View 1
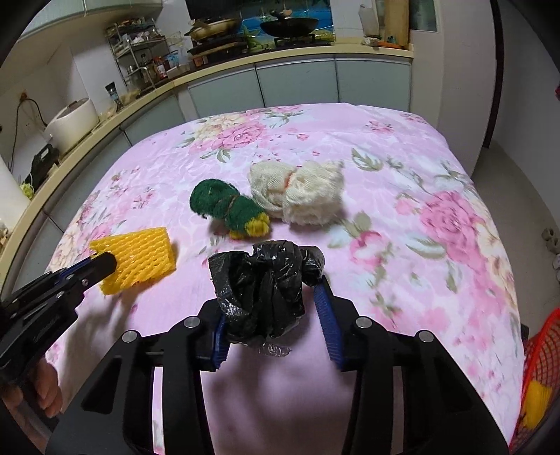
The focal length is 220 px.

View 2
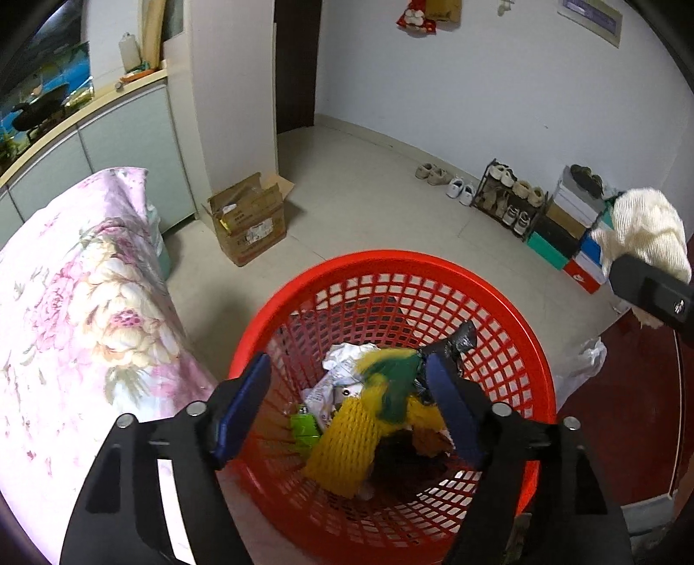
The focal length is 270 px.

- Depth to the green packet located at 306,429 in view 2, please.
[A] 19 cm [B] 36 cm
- A
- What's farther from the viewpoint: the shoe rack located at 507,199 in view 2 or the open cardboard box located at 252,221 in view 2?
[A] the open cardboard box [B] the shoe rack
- B
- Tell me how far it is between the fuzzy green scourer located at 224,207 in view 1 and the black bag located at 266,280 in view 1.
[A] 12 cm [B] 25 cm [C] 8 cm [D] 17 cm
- C
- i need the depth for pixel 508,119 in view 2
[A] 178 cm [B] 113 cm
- B
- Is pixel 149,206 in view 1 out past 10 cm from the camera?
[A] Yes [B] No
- A
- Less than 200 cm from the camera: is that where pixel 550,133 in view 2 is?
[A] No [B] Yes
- B
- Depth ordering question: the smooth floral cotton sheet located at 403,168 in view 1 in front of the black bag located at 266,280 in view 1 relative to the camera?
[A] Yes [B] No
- B
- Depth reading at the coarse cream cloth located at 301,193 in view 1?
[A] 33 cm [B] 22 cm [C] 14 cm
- C
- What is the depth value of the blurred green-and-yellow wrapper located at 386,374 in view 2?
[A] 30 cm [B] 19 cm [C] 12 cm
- B
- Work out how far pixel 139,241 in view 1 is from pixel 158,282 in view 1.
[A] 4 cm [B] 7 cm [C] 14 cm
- A
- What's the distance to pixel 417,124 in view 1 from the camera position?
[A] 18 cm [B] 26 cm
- B
